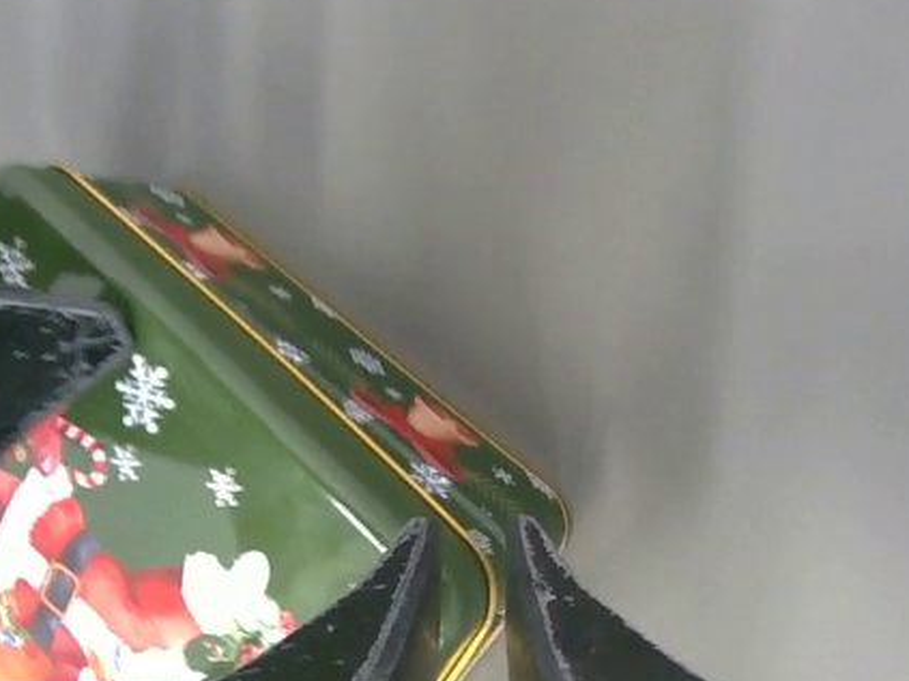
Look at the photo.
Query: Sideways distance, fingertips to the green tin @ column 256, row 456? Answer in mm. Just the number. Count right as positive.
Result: -47
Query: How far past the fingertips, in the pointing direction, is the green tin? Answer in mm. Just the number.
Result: 31
